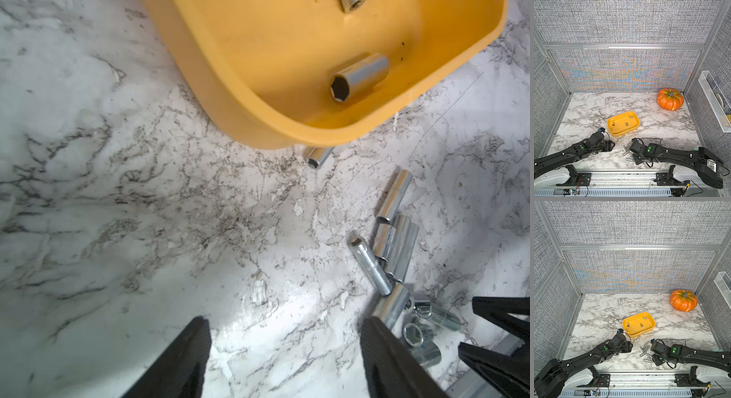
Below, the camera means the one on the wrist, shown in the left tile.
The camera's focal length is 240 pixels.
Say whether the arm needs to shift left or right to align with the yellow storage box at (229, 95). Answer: left
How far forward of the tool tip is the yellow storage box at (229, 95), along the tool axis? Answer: 1.9 centimeters
